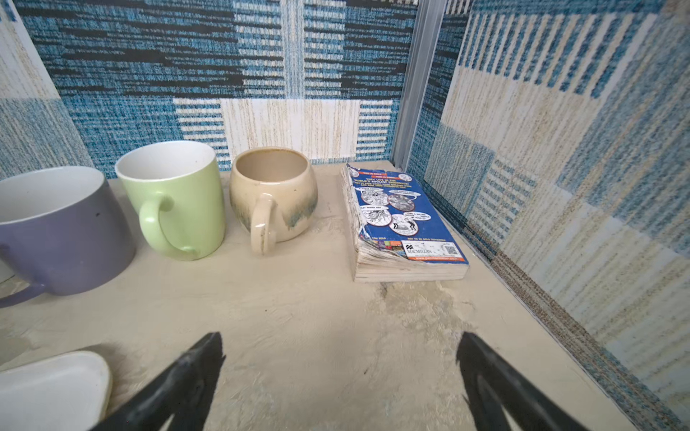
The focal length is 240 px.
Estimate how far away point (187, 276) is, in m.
0.257
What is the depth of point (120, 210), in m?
0.248
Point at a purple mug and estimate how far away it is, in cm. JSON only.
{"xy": [68, 247], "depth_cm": 20.6}
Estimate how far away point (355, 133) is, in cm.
51.1
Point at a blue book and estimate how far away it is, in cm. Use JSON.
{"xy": [403, 246], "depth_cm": 27.6}
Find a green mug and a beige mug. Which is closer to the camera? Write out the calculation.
Green mug: pixel (164, 199), depth ≈ 20.8 cm
Beige mug: pixel (274, 193), depth ≈ 24.7 cm
Comparison: 20.8 < 24.7
Closer: green mug
